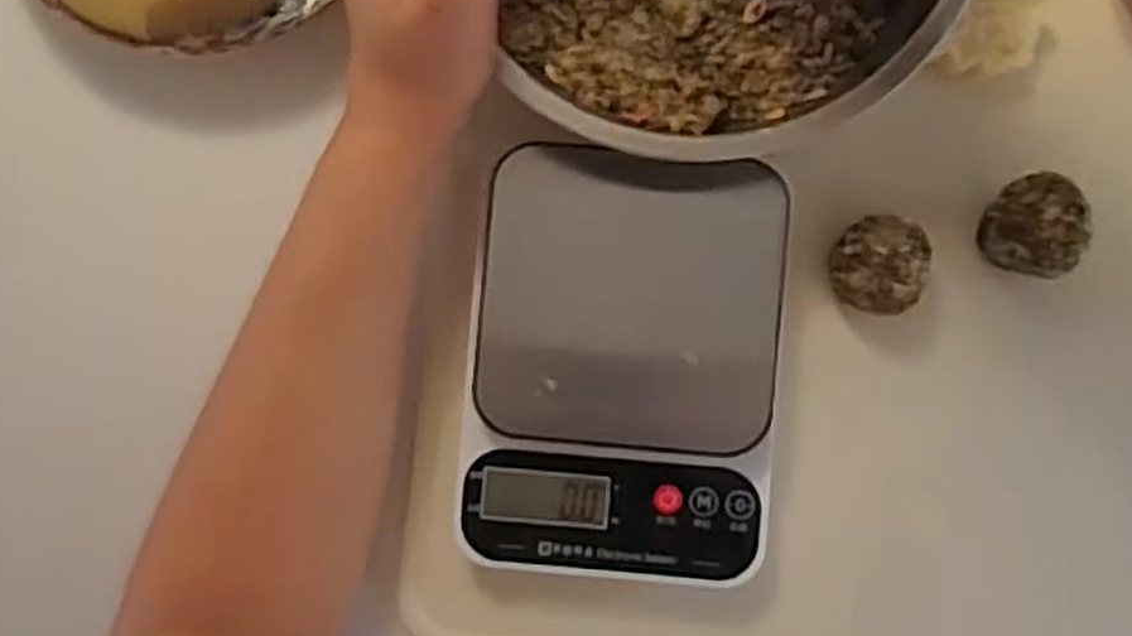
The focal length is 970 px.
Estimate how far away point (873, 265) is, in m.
0.39
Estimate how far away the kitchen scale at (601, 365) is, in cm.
41.4
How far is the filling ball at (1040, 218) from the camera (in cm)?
40.7
